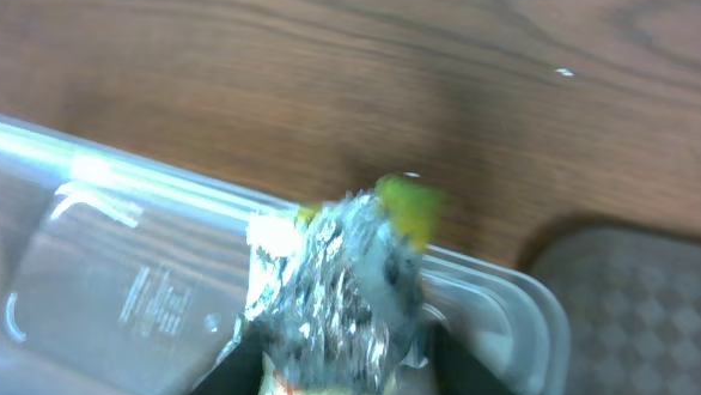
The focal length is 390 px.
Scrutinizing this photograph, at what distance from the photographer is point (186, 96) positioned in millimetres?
289

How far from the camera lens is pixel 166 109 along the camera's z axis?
0.942ft

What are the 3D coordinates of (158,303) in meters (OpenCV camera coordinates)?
(-0.121, 0.067, 0.241)

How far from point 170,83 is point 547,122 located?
0.886 ft

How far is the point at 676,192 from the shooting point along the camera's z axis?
0.752 feet

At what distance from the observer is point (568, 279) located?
218 mm

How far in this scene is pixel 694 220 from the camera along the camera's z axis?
0.223 metres

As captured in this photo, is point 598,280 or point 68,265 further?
point 68,265

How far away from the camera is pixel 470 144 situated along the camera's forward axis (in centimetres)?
25.3

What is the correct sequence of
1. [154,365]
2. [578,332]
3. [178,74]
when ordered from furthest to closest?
[178,74]
[154,365]
[578,332]

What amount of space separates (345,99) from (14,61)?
282 millimetres

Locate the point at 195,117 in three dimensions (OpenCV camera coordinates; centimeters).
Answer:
(-11.3, -5.8, 28.2)

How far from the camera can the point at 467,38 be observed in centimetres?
27.6

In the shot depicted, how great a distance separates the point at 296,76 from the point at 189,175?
0.103 meters

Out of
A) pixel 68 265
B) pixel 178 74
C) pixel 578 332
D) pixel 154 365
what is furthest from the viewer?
pixel 178 74

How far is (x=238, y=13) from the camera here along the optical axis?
0.306 metres

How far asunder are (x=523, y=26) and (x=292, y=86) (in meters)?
0.168

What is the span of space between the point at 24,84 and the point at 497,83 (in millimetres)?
366

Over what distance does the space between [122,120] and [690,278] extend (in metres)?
0.380

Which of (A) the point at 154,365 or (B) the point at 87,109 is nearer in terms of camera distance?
(A) the point at 154,365

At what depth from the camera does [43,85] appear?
12.13 inches

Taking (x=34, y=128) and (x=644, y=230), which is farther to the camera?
(x=34, y=128)

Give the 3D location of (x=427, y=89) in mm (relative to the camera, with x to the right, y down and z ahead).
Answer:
(53, -74, 268)
